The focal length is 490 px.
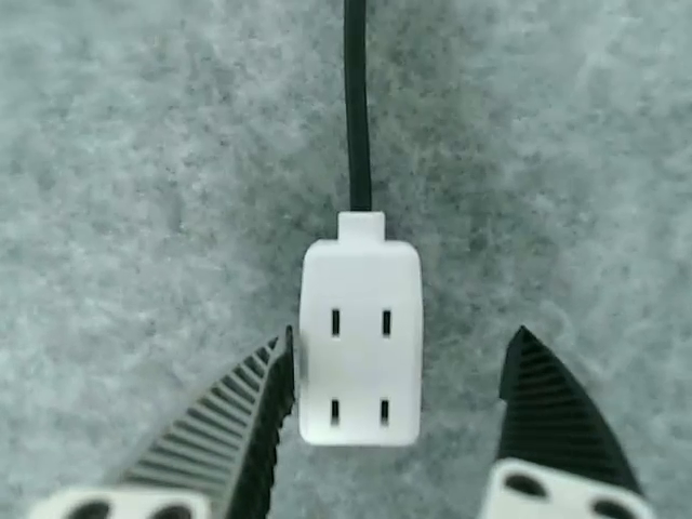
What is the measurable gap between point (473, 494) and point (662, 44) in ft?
0.439

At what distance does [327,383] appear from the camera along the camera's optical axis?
0.111 metres

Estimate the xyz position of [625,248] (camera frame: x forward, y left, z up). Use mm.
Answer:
(134, -77, 3)

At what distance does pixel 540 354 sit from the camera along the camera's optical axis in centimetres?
11.0

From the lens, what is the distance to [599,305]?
0.445 ft

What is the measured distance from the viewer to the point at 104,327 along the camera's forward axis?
136 millimetres

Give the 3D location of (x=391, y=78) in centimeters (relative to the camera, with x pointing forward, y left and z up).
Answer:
(13.0, -1.3, 4.8)

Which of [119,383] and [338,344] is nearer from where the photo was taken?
[338,344]

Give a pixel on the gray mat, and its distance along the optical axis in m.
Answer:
(131,161), 0.132 m

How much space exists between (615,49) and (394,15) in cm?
5.9

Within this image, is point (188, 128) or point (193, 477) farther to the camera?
point (188, 128)

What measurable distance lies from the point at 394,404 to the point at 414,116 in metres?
0.074

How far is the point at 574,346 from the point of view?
0.449 ft

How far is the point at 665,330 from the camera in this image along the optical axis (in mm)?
136

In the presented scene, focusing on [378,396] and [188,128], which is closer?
[378,396]

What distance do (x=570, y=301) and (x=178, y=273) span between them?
10.8cm

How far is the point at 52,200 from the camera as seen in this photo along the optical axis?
0.437ft

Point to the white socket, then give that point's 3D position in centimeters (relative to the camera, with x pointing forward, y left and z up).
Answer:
[361, 336], at (11.0, -0.4, -1.7)

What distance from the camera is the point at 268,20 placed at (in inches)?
5.08
